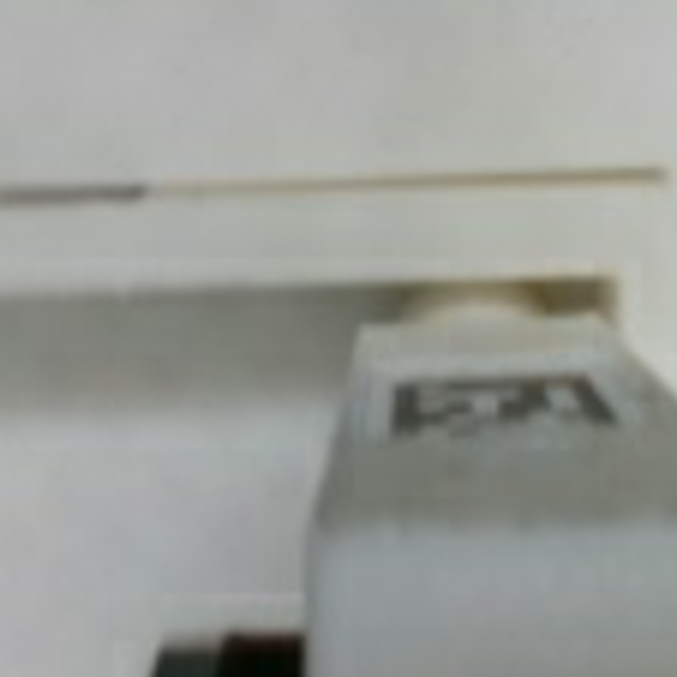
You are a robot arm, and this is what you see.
For this image, determine the depth of the spot at (506, 140). In millimetres, please. No need to be exact. -> approximately 116 mm
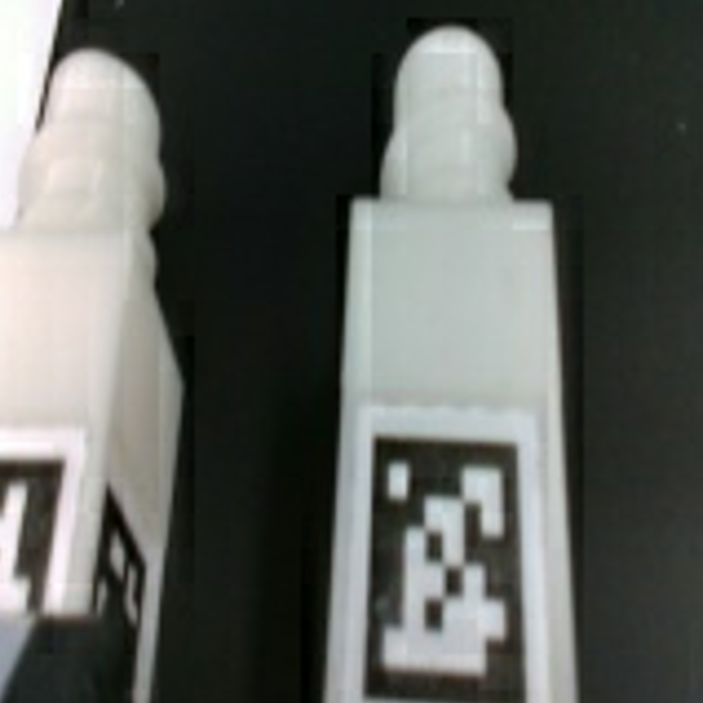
For this image, determine the depth of the spot at (576, 568). In millimetres, please. No need to be exact. -> approximately 117 mm
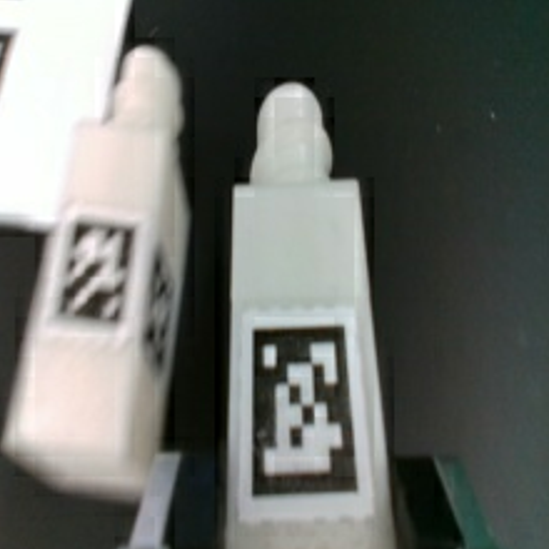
For this image, determine the depth of the spot at (375, 335). In millimetres, please. No need to be exact. -> approximately 141 mm
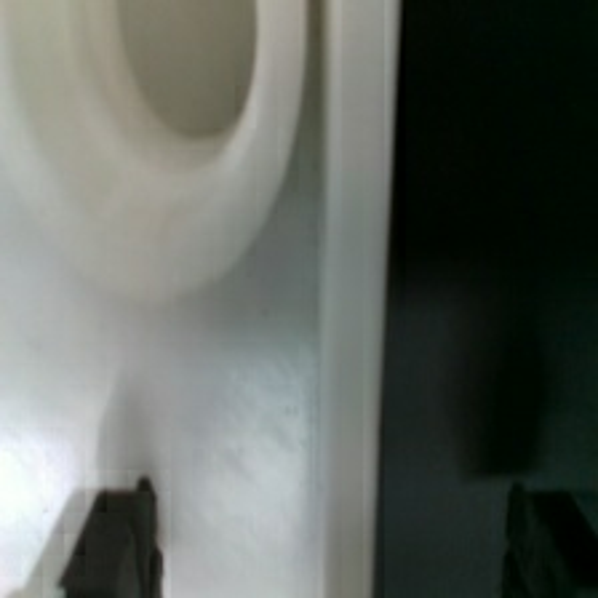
For this image, determine the depth of the spot at (447, 497). In millimetres, please. No need to be exact. -> approximately 108 mm
